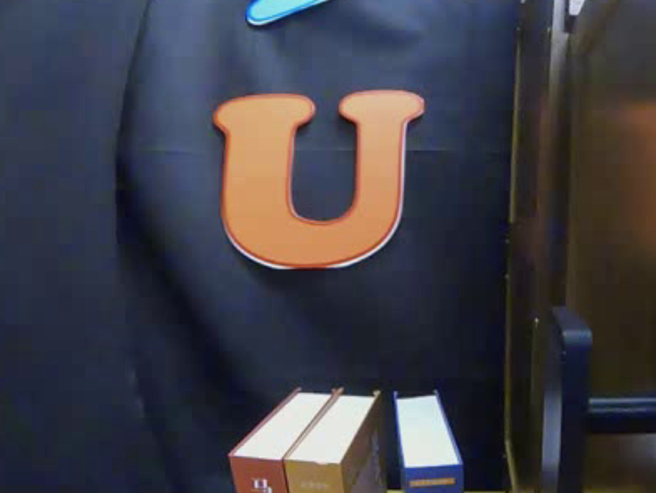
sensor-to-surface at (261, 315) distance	79.4 cm.
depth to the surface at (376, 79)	76.9 cm.
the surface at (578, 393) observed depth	9.4 cm.
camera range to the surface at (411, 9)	76.3 cm.
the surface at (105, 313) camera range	73.7 cm.
